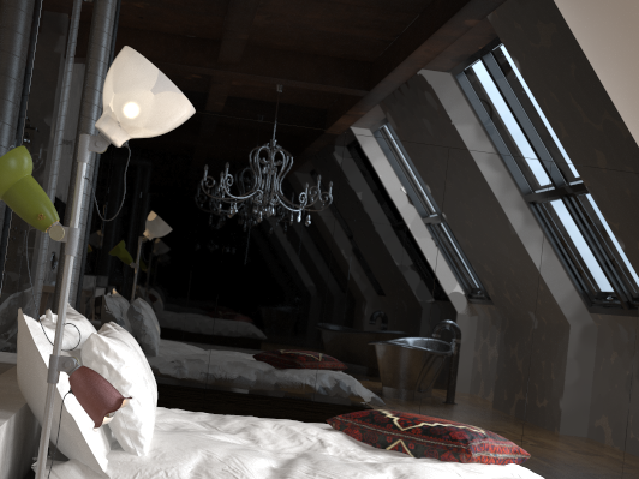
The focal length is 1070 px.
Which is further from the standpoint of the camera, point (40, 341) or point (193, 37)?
point (193, 37)

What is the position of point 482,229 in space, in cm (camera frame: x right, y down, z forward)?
(101, -6, 671)

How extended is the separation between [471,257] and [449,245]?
6.1 inches

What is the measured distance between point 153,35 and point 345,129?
1315mm

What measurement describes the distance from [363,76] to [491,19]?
0.91 metres

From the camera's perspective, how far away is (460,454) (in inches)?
164

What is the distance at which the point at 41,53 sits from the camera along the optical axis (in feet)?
14.0

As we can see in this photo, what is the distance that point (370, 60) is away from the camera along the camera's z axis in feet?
21.8

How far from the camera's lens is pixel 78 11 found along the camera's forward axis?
17.8 feet

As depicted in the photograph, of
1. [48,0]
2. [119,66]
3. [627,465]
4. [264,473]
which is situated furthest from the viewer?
[627,465]

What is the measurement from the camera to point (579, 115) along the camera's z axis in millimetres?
6831

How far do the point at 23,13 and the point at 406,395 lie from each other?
374 cm

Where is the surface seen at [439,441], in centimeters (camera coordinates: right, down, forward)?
(47, 80, 426)

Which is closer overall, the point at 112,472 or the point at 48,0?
the point at 112,472

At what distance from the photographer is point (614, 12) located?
6.25 m

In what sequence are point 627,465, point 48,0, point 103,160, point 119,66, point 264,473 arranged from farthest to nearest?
1. point 627,465
2. point 103,160
3. point 48,0
4. point 264,473
5. point 119,66

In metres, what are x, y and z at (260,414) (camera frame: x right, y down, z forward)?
(-0.36, 1.06, 6.47)

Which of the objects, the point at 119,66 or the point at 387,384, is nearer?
the point at 119,66

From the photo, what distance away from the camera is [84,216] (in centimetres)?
614

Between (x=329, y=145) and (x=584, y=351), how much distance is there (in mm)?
2049

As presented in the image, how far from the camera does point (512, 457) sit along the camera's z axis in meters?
4.38

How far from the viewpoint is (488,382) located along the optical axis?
6.68 m

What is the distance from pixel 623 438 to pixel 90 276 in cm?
346
